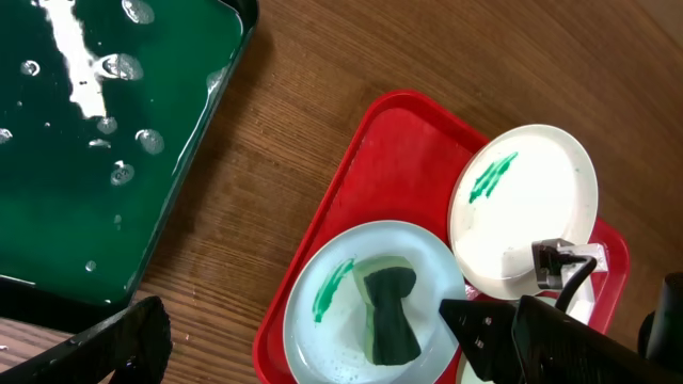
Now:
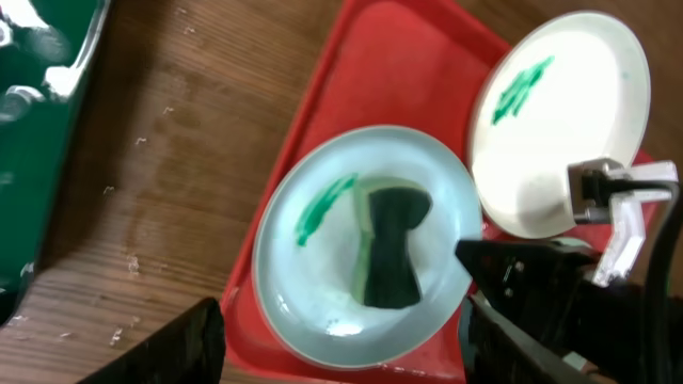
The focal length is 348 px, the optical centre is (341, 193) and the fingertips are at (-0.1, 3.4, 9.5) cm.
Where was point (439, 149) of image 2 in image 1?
[423, 233]
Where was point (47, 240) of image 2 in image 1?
[145, 270]
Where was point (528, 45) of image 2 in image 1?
[497, 144]
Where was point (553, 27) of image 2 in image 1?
[516, 131]
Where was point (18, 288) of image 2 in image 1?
[122, 302]
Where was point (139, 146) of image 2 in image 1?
[210, 202]
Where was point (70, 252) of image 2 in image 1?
[151, 278]
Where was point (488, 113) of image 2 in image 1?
[465, 194]
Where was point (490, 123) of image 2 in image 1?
[467, 201]
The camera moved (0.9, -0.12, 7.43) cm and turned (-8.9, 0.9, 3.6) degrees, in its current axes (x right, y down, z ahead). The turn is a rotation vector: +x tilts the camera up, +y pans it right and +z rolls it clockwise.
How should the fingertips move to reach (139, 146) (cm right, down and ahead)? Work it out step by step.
In image 1: (210, 202)
Lens distortion: small
Without the rotation = (210, 202) rotated by (8.9, -0.9, -3.6) degrees = (202, 156)
Parallax in x = 202 - 139 = 63 px
Pixels from centre = 202 - 341 = -139 px
Depth = (focal length * move right - pixels from centre * move ahead) / parallax = (348 * 0.9 - (-139) * 7.43) / 63 = (313.2 - (-1032.77)) / 63 = 1345.97 / 63 = 21.4 cm
Right of the camera = (x - centre x) * depth / focal length = (139 - 341) * 21.4 / 348 = -12.4 cm
Down from the camera = (y - centre y) * depth / focal length = (146 - 193) * 21.4 / 348 = -2.9 cm
From the fingertips = (right, down, depth) - fingertips = (-12.4, -2.9, 21.4) - (-0.1, 3.4, 9.5) = (-12.3, -6.3, 11.9) cm
Between the fingers? no
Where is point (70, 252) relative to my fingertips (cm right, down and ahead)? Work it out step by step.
In image 1: (151, 278)
Lens distortion: small
Without the rotation = (151, 278) rotated by (8.9, -0.9, -3.6) degrees = (153, 234)
Parallax in x = 153 - 70 = 83 px
Pixels from centre = 153 - 341 = -188 px
Depth = (focal length * move right - pixels from centre * move ahead) / parallax = (348 * 0.9 - (-188) * 7.43) / 83 = (313.2 - (-1396.84)) / 83 = 1710.04 / 83 = 20.6 cm
Right of the camera ≈ -16.3 cm
Down from the camera ≈ 3.5 cm
From the fingertips = (right, down, depth) - fingertips = (-16.3, 3.5, 20.6) - (-0.1, 3.4, 9.5) = (-16.2, 0.1, 11.1) cm
Between the fingers? no
